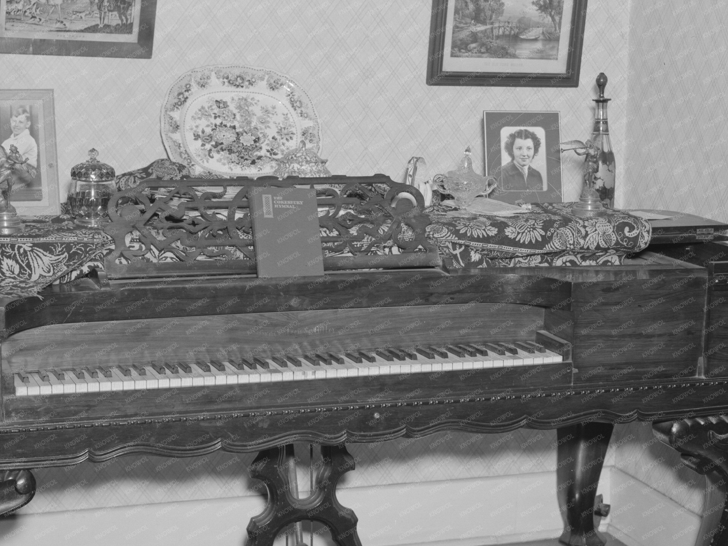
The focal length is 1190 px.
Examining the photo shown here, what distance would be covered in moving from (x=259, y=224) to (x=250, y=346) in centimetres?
32

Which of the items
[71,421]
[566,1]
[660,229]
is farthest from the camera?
[566,1]

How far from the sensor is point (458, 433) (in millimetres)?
3873

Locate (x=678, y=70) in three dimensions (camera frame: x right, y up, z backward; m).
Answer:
(0.95, 0.61, -3.66)

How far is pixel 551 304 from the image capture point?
2969mm

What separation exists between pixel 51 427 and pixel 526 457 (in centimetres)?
187

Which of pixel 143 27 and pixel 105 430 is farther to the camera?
pixel 143 27

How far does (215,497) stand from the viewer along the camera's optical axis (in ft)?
12.0

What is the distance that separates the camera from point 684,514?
3.68m

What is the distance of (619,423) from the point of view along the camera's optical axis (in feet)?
11.5

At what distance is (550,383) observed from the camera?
2.92 m

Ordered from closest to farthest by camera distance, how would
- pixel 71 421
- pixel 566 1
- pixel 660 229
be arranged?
pixel 71 421 < pixel 660 229 < pixel 566 1

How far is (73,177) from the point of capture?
315cm

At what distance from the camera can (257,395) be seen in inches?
107

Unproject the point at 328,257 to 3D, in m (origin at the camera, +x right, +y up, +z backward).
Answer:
(-0.09, 0.04, -2.84)

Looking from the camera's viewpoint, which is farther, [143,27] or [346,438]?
[143,27]

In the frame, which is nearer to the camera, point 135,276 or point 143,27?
point 135,276

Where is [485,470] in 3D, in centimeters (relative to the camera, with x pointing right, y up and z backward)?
(40, -65, -393)

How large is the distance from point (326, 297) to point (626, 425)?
166 centimetres

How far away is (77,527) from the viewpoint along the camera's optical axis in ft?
11.6

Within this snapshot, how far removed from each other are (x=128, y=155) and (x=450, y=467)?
1437mm

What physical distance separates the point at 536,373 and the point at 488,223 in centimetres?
40

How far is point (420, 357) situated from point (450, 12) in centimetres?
126
